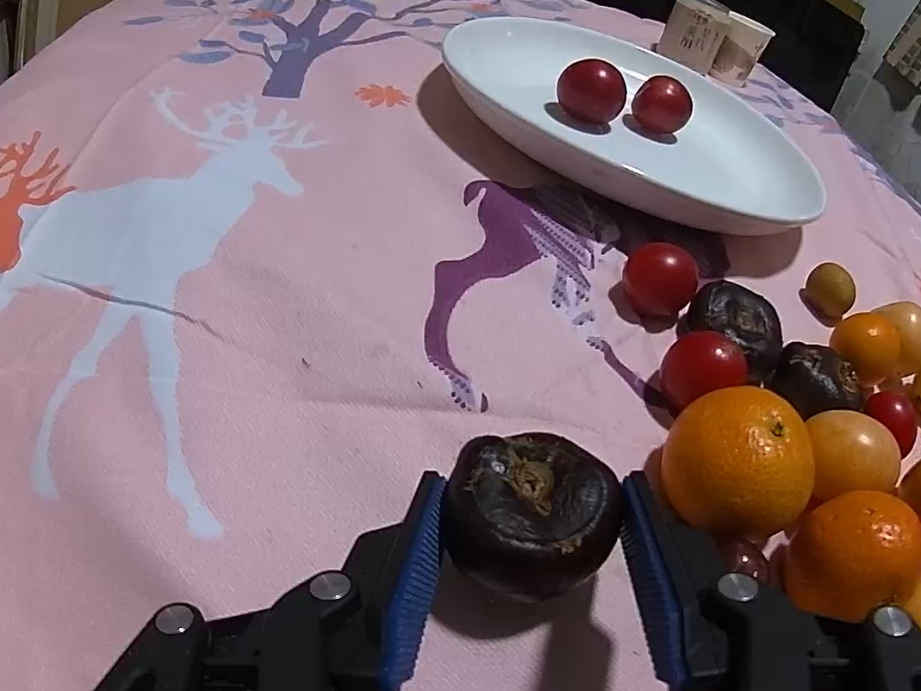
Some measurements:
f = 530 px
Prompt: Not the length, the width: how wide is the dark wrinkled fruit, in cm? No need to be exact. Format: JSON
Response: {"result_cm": 4}

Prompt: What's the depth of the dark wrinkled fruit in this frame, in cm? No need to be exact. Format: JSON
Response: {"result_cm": 11}

